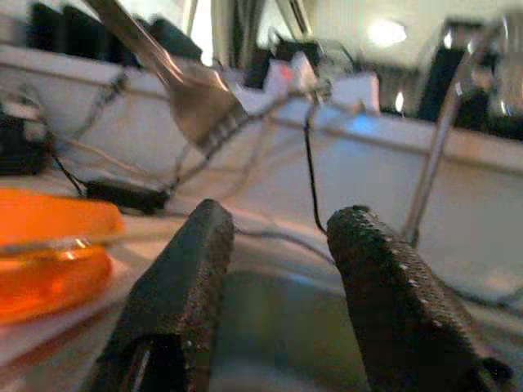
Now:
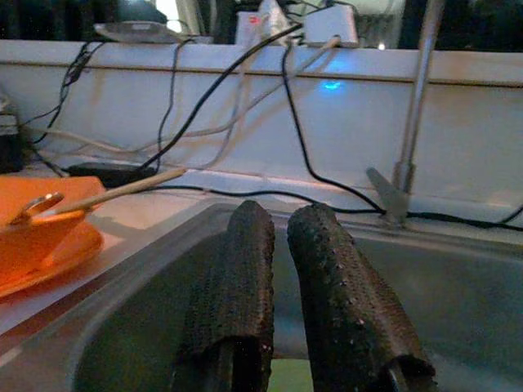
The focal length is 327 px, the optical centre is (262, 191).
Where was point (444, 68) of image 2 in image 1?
[458, 147]
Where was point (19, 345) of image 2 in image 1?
[23, 376]
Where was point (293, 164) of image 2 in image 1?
[302, 212]
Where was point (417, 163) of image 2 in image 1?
[421, 232]
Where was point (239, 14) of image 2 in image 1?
[271, 63]
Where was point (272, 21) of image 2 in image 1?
[302, 78]
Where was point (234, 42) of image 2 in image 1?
[263, 88]
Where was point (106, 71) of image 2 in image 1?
[138, 96]
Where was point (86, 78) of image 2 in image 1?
[118, 99]
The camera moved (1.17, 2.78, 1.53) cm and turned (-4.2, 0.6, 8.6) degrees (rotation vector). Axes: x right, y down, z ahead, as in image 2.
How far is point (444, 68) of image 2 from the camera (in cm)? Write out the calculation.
Same point in image 1: (458, 147)
Lens distortion: small
With the camera's turn undone = (458, 147) rotated by (4.2, -0.6, -8.6) degrees = (446, 94)
Disparity in y = 94 - 68 = 26 px
Pixels from centre = 94 - 191 = -97 px
Depth = (focal length * move down - pixels from centre * move ahead) / disparity = (327 * 2.78 - (-97) * 1.53) / 26 = (909.06 - (-148.41)) / 26 = 1057.47 / 26 = 40.7 cm
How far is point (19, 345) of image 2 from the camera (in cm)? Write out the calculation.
Same point in image 1: (23, 376)
Lens distortion: small
With the camera's turn undone = (23, 376) rotated by (4.2, -0.6, -8.6) degrees = (55, 379)
Disparity in x = 55 - 19 = 36 px
Pixels from centre = 55 - 262 = -207 px
Depth = (focal length * move right - pixels from centre * move ahead) / disparity = (327 * 1.17 - (-207) * 1.53) / 36 = (382.59 - (-316.71)) / 36 = 699.3 / 36 = 19.4 cm
